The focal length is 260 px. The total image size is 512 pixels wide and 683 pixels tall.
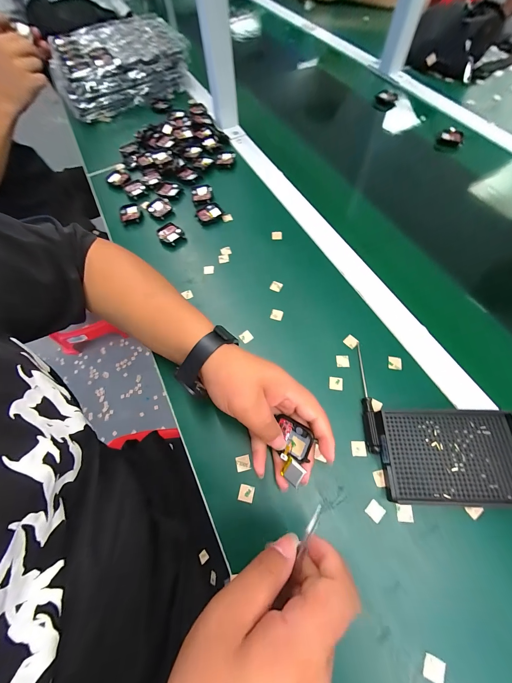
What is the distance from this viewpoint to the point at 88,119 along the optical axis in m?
0.613

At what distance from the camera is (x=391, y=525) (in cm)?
25.7

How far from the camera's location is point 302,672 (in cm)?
13.3

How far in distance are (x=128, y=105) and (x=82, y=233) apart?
0.534m

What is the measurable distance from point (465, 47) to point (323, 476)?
0.926m

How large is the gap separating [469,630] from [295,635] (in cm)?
20.9

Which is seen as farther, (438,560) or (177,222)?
(177,222)

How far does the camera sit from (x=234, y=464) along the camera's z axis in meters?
0.290

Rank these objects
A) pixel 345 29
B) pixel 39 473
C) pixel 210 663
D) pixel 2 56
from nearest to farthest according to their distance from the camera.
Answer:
pixel 210 663 < pixel 39 473 < pixel 2 56 < pixel 345 29

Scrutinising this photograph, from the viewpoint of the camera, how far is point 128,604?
268mm

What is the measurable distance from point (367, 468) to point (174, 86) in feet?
2.963

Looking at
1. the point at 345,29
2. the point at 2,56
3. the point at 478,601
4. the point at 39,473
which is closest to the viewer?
the point at 39,473

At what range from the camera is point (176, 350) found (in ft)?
0.941

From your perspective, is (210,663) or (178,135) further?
(178,135)

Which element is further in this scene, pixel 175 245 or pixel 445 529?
pixel 175 245

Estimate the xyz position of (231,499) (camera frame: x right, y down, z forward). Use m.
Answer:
(-0.026, 0.169, 0.275)

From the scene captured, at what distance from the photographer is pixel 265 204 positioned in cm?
45.2

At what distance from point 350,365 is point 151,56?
82.0 centimetres

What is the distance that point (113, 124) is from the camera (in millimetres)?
623

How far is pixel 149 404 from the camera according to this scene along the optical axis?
106.8cm

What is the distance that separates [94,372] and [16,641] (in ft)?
3.495

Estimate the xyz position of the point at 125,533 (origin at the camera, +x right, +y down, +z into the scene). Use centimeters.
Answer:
(-14.0, 20.7, 27.9)

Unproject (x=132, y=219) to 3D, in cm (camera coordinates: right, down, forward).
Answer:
(-21.8, -21.6, 45.7)
